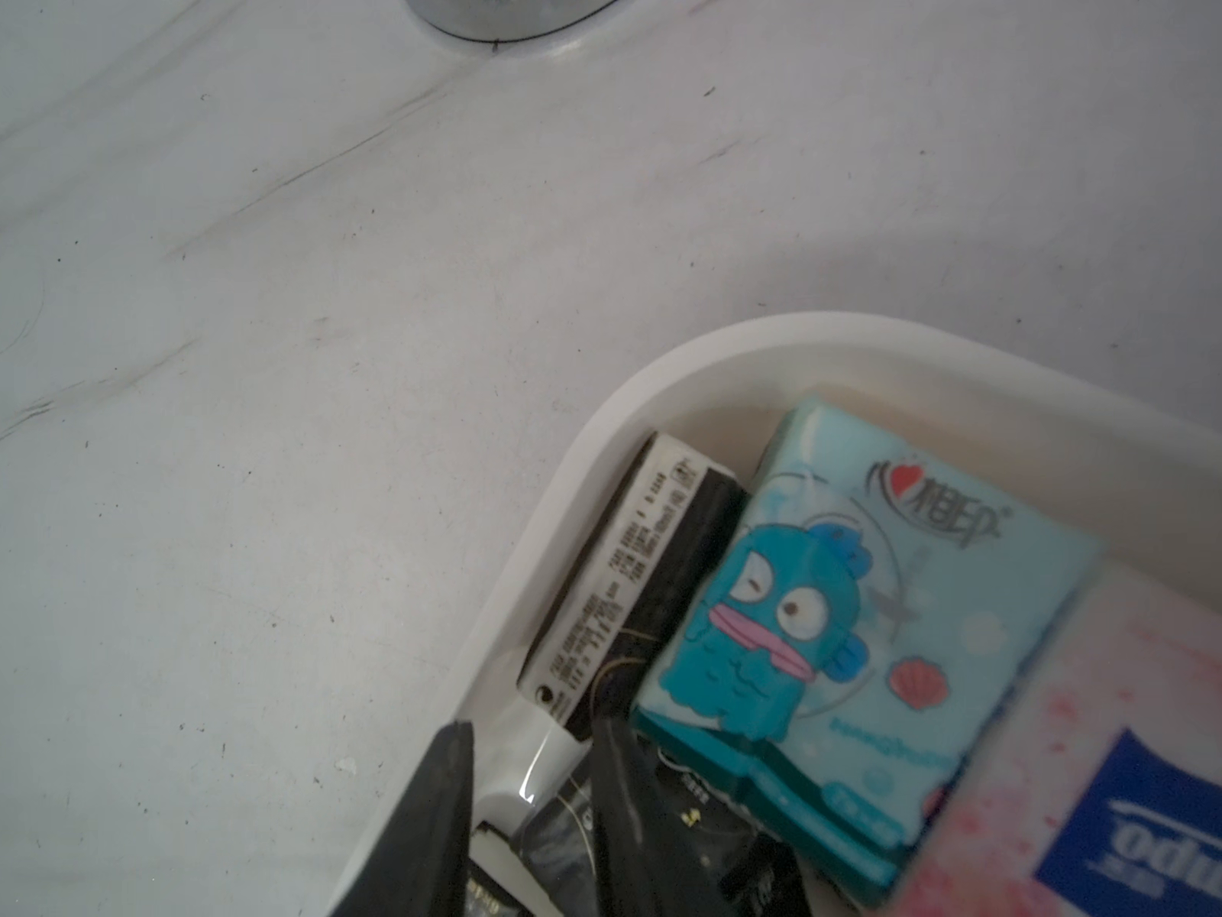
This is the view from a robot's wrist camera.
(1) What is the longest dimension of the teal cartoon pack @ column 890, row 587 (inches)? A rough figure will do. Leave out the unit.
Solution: 3
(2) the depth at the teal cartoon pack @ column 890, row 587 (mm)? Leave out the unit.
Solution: 93
